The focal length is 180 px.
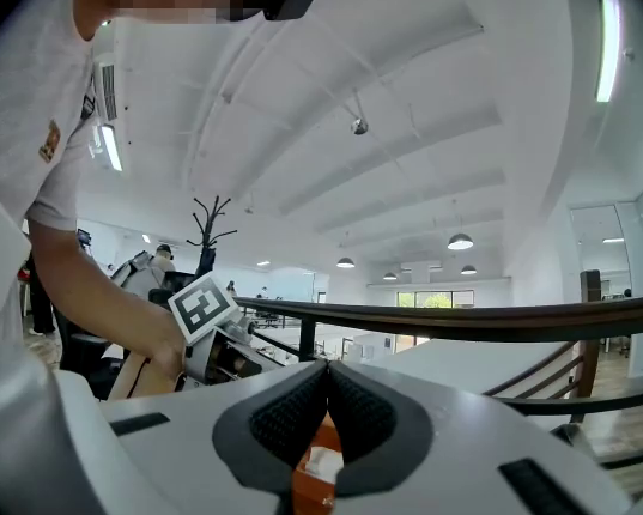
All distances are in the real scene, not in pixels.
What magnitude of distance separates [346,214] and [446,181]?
3194 mm

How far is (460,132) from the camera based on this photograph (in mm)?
2457

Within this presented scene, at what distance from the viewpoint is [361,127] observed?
2.001 meters

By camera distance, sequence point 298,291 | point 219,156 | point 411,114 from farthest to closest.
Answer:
point 298,291 → point 219,156 → point 411,114

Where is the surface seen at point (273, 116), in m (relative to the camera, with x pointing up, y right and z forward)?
(2.564, -0.877, 2.792)

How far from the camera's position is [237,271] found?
7.094 m

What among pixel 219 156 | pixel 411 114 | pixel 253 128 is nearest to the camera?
pixel 411 114

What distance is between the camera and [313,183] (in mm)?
4809

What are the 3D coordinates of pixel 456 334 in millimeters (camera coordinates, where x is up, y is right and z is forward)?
(-179, 318, 341)

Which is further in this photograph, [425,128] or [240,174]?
[240,174]

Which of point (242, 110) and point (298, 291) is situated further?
point (298, 291)

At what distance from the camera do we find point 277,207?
19.759 feet

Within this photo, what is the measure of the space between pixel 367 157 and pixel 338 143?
749 mm

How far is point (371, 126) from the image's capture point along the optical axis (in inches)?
114.40

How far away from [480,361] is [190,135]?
540.0cm

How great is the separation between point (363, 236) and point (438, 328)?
6.761m

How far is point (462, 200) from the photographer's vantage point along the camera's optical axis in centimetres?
409.5

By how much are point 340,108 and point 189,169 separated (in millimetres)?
3675

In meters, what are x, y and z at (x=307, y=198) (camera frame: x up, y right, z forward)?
(1.792, -0.436, 5.324)

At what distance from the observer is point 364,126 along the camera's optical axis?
1.998 metres

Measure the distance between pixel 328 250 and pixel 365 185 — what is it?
3528mm

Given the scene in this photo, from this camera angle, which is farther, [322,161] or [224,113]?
[322,161]

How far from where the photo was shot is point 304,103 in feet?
8.357
